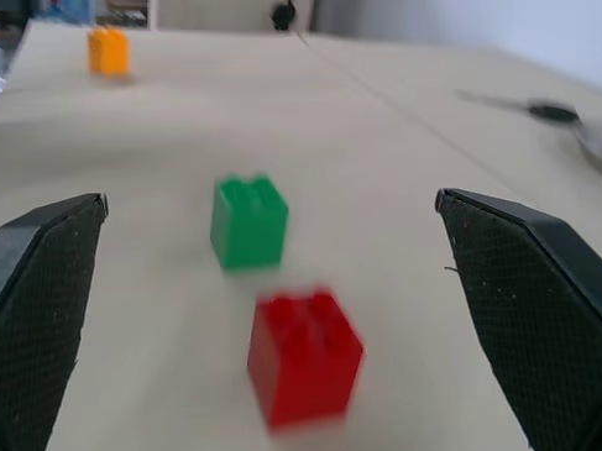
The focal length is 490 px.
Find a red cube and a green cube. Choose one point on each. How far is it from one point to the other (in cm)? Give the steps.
Red cube: at (303, 358), depth ≈ 16.1 cm
Green cube: at (249, 223), depth ≈ 24.2 cm
Difference in the image plane ≈ 4.0 cm
Depth difference = 24.2 − 16.1 = 8.1 cm
Total distance = √(difference in the image plane² + depth difference²) = √(4.0² + 8.1²) = 9.0 cm
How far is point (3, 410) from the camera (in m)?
0.06
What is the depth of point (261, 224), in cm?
24.5
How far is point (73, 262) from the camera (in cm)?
8.4
